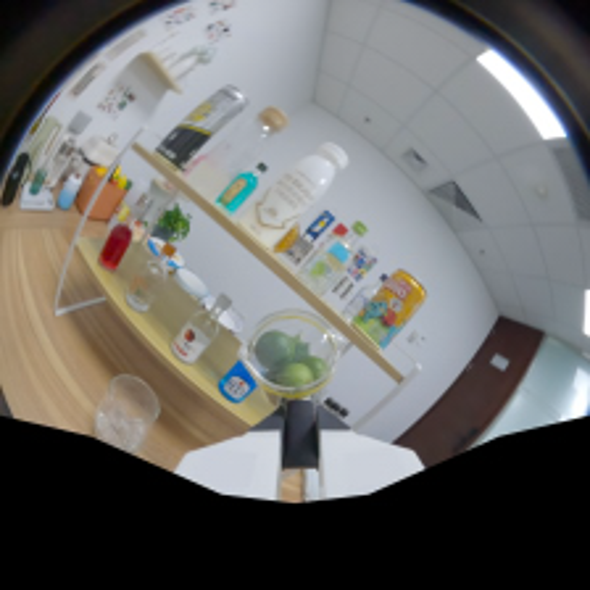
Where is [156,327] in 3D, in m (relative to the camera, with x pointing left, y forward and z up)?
(0.181, 0.261, -0.041)

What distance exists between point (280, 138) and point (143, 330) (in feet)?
7.46

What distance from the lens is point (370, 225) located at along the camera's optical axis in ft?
6.58

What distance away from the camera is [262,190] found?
6.354 feet

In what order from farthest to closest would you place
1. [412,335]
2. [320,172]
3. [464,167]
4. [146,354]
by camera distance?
[412,335] > [464,167] > [146,354] > [320,172]

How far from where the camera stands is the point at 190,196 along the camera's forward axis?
0.21 m

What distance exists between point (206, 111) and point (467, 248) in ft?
9.11

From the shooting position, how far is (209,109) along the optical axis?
20.4cm

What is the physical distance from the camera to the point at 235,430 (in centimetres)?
41.7

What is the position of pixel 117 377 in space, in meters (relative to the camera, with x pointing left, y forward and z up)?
(0.182, 0.170, -0.083)

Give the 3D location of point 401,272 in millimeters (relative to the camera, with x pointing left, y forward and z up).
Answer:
(-128, 255, 29)

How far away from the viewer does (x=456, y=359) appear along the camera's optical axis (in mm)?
2272

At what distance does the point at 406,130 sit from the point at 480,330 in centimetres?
251.5

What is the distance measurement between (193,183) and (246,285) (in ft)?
6.15

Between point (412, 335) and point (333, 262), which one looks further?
point (412, 335)

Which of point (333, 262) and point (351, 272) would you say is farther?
point (351, 272)

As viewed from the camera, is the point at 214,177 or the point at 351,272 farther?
the point at 351,272

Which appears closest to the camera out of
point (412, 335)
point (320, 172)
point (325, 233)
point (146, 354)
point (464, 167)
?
point (320, 172)

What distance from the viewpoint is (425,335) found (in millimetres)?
2194

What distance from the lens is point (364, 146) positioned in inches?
74.05

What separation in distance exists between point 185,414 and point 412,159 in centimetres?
236.5

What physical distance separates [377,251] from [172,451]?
2.13 meters

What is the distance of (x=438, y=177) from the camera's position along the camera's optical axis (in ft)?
5.18
